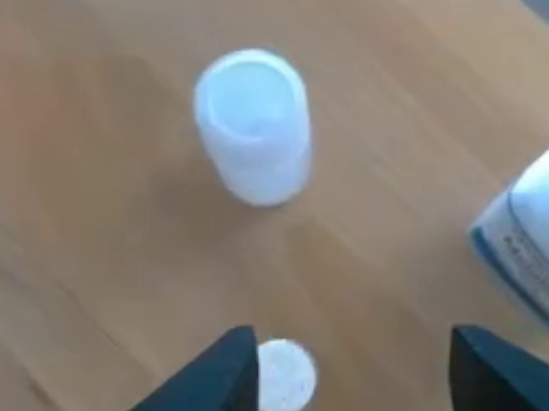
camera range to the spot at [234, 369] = 8.6 cm
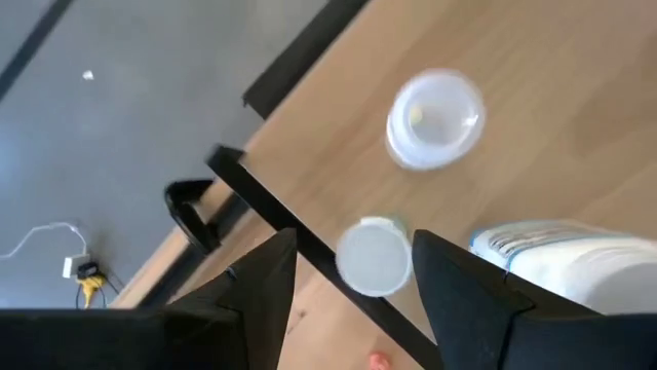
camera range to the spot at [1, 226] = 125.8 cm
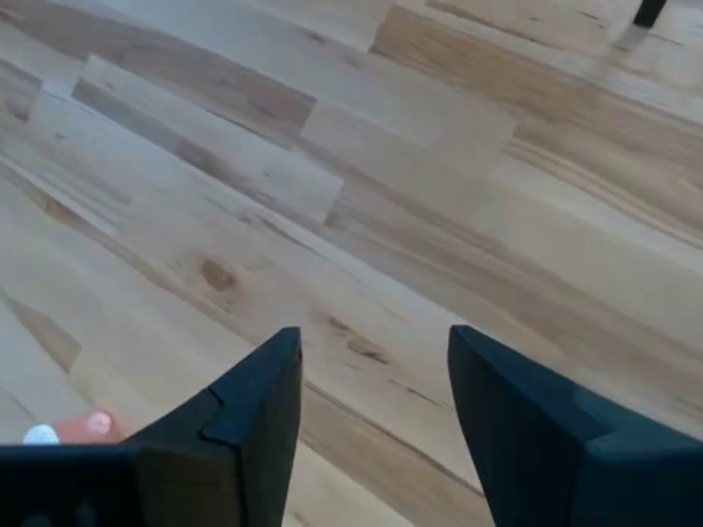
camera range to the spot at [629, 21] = 28.9 cm
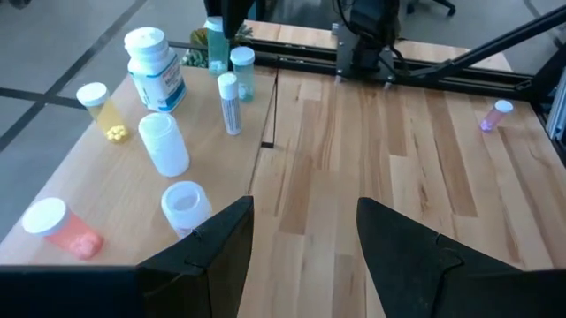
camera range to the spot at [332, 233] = 41.8 cm
